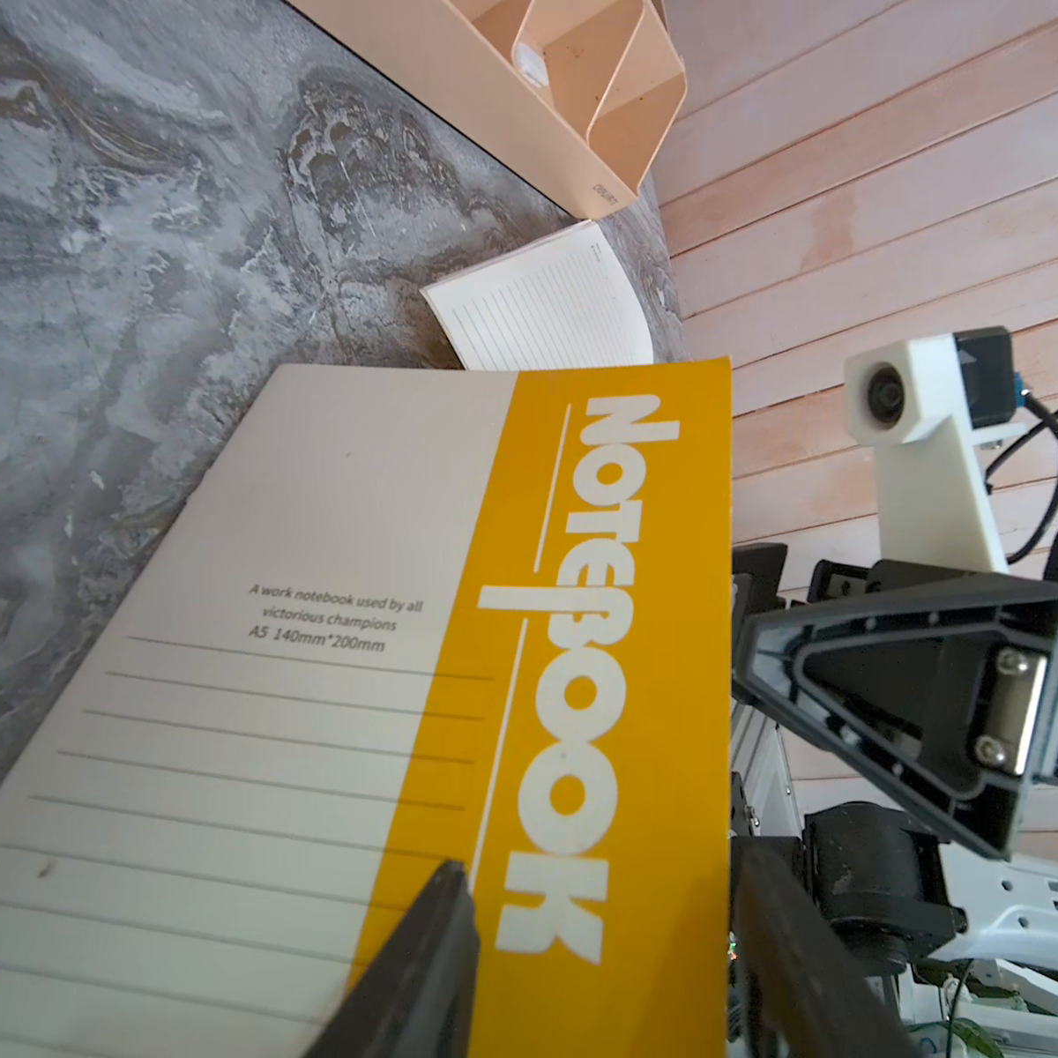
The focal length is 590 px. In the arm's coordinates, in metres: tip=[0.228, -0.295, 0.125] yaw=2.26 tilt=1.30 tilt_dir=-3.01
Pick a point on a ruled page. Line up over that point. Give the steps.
Ruled page: pixel (143, 912)
Where the gripper would land: (595, 876)
Offset right in the picture ≈ -0.029 m
Offset up in the picture ≈ -0.005 m
Picture right, in the arm's axes = (cos(yaw), sin(yaw)) = (cos(2.26), sin(2.26)) = (-0.636, 0.772)
Picture up, in the arm's axes = (-sin(yaw), cos(yaw)) = (-0.772, -0.636)
Move = offset right · picture right + offset up · picture up = -0.029 · (-0.636, 0.772) + (-0.005) · (-0.772, -0.636) = (0.022, -0.019) m
Target = tip + move = (0.228, -0.295) + (0.022, -0.019) = (0.250, -0.314) m
Distance to move = √(0.022² + (-0.019)²) = 0.029 m
Lined up to begin with (within 0.02 m)? 0.029 ≥ 0.02, so no
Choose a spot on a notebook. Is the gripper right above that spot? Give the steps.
Notebook: pixel (407, 663)
Where the gripper would land: (595, 876)
Offset right in the picture ≈ -0.009 m
Offset up in the picture ≈ 0.037 m
Picture right, in the arm's axes = (cos(yaw), sin(yaw)) = (cos(2.26), sin(2.26)) = (-0.636, 0.772)
Picture up, in the arm's axes = (-sin(yaw), cos(yaw)) = (-0.772, -0.636)
Move = offset right · picture right + offset up · picture up = -0.009 · (-0.636, 0.772) + 0.037 · (-0.772, -0.636) = (-0.023, -0.030) m
Target = tip + move = (0.228, -0.295) + (-0.023, -0.030) = (0.205, -0.325) m
Distance to move = √((-0.023)² + (-0.030)²) = 0.038 m
Lined up (within 0.02 m)? 0.038 ≥ 0.02, so no
